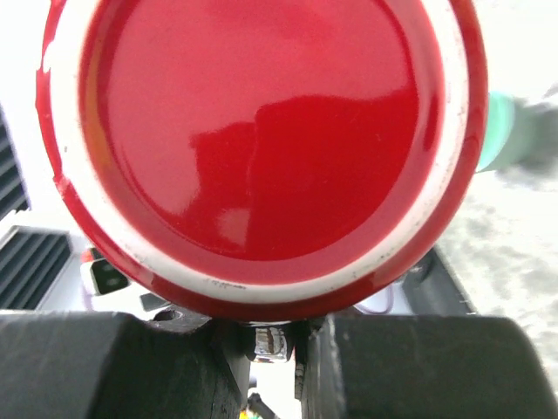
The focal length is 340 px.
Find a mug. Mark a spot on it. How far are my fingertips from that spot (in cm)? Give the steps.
Where the fingertips would meet: pixel (273, 250), depth ≈ 14.9 cm
Mug: pixel (262, 157), depth ≈ 7.3 cm
Forward = object depth - fingertip depth = 7.3 - 14.9 = -7.6 cm
Right of the fingertips ≈ 0.0 cm
Down from the fingertips ≈ -2.9 cm
Distance = √(forward² + right² + down²) = √((-7.6)² + 0.0² + (-2.9)²) = 8.1 cm
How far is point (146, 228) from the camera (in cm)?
6.9
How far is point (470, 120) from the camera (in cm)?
6.9
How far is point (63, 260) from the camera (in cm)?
289.7
